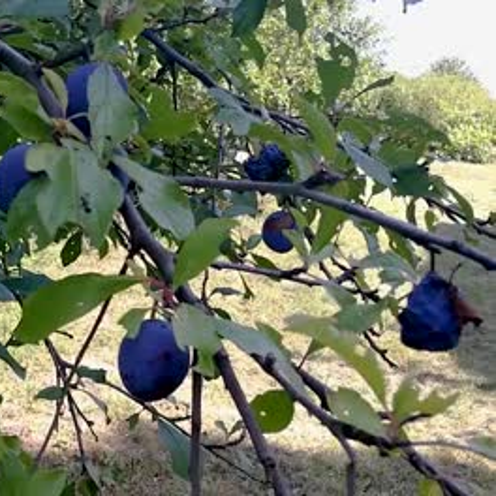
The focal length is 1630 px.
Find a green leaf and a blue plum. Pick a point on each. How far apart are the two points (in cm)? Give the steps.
Green leaf: pixel (66, 303), depth ≈ 76.3 cm
Blue plum: pixel (153, 361), depth ≈ 84.2 cm
Difference in the image plane ≈ 5.6 cm
Depth difference = 84.2 - 76.3 = 7.9 cm
Total distance = sqrt(difference in the image plane^2 + depth difference^2) = sqrt(5.6^2 + 7.9^2) = 9.7 cm
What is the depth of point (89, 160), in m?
0.763
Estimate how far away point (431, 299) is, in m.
0.905
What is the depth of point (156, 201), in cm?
79.3
